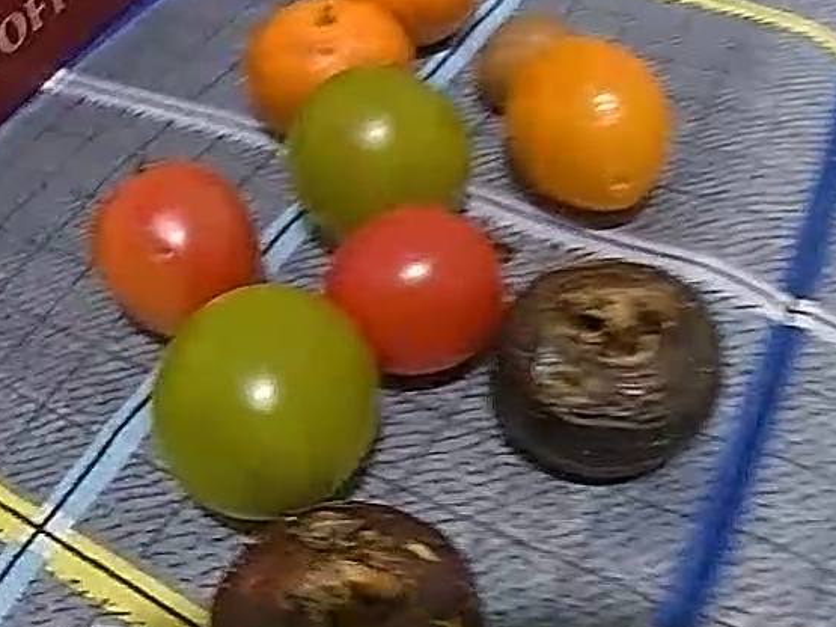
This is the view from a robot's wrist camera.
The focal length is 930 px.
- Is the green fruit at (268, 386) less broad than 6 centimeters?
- yes
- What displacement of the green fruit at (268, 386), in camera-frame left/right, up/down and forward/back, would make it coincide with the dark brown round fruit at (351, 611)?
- right: 1.2 centimeters / down: 3.0 centimeters / back: 1.3 centimeters
